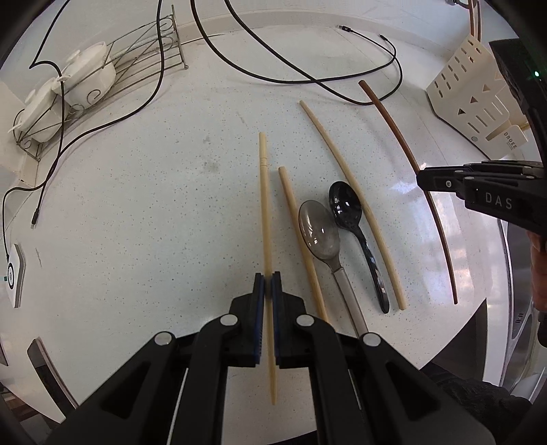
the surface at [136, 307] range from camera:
6.0 inches.
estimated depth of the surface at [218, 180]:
7.1 inches.
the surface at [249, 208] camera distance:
7.0 inches.
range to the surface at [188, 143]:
7.4 inches.
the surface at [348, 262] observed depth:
6.8 inches.
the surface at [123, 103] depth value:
7.7 inches.
